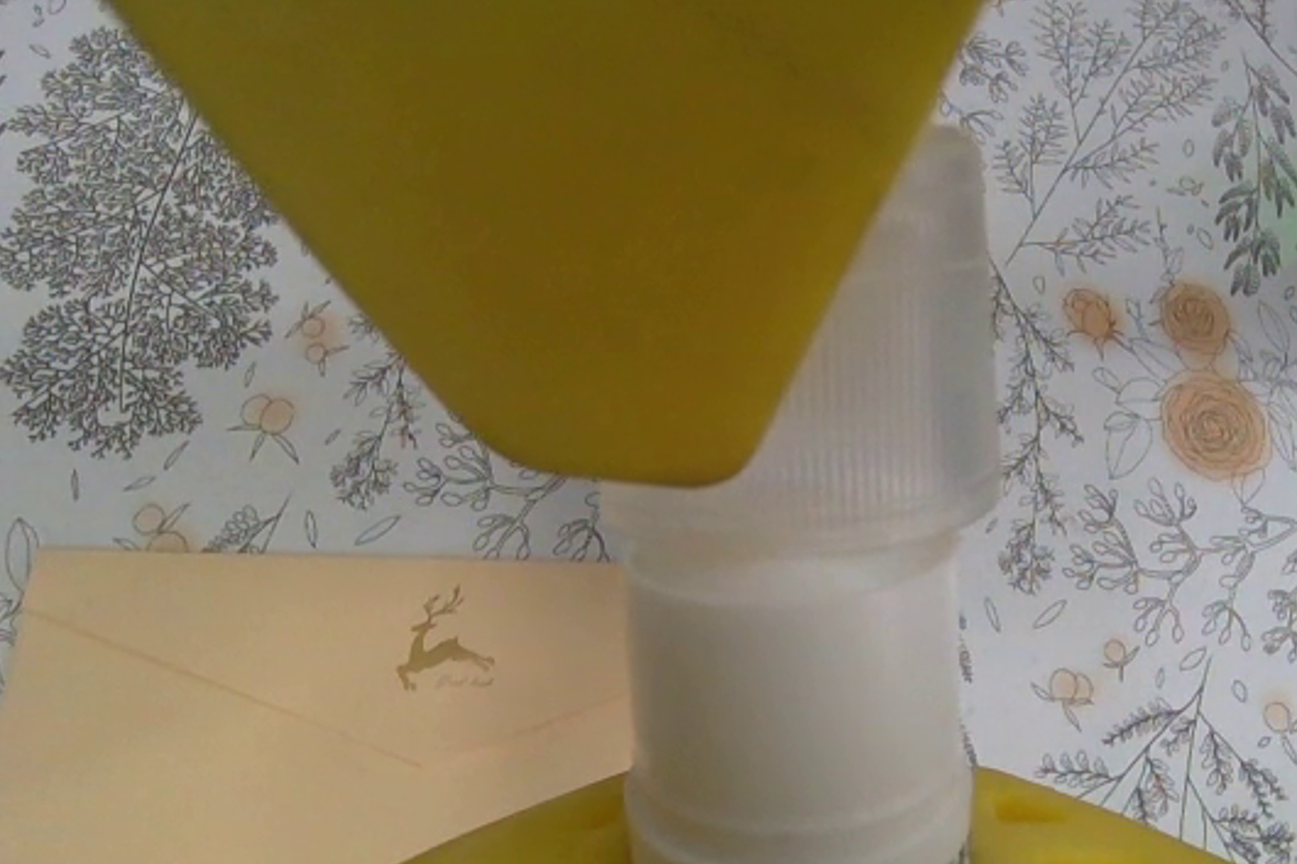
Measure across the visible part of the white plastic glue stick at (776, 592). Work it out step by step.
Actual size ≈ 2.2 cm
Edges: (627, 592), (955, 592)
Size in pixels = 955 - 627 = 328 px
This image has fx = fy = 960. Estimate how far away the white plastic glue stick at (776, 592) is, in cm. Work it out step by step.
Depth = focal length × actual size / size in pixels = 960 × 2.2 / 328 = 6.4 cm
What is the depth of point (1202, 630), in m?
0.300
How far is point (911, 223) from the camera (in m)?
0.057
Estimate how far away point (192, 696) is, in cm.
25.3
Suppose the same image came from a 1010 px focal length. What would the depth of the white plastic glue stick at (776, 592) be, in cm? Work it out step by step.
Depth = focal length × actual size / size in pixels = 1010 × 2.2 / 328 = 6.8 cm
